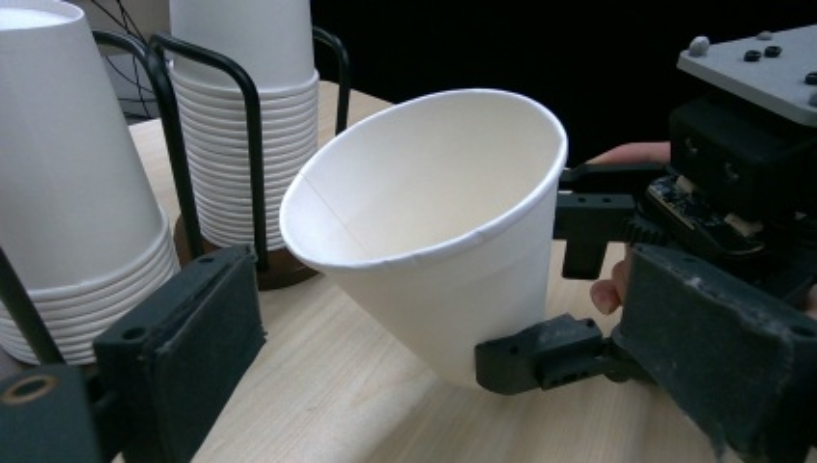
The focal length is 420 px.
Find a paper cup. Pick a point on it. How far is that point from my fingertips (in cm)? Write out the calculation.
Where the fingertips would meet: at (444, 260), depth ≈ 11.4 cm
Paper cup: at (419, 207), depth ≈ 16.1 cm
Ahead = object depth - fingertip depth = 16.1 - 11.4 = 4.7 cm
Right of the fingertips ≈ -0.6 cm
Down from the fingertips ≈ -1.7 cm
Distance = √(ahead² + right² + down²) = √(4.7² + (-0.6)² + (-1.7)²) = 5.0 cm
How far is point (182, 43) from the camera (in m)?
0.17
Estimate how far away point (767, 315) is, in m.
0.06
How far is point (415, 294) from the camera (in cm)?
10.8
